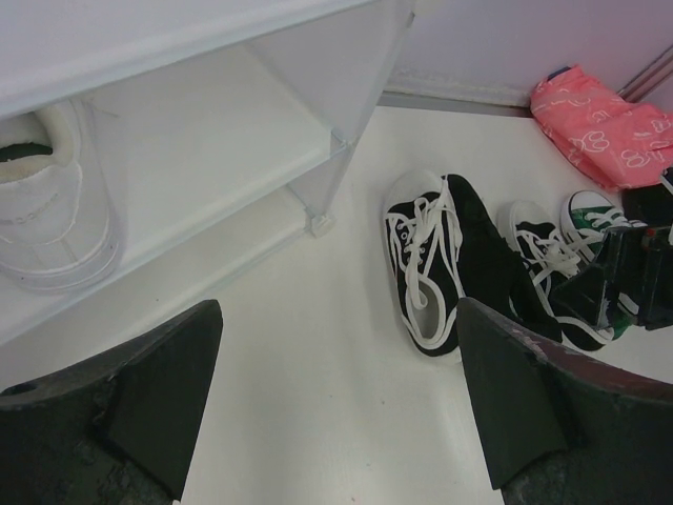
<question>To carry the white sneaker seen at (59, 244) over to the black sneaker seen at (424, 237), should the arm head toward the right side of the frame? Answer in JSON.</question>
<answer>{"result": "yes"}</answer>
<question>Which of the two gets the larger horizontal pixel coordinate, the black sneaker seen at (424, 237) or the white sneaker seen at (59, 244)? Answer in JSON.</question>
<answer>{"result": "the black sneaker"}</answer>
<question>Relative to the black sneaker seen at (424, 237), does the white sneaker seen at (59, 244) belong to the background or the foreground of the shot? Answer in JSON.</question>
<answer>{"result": "the foreground"}</answer>
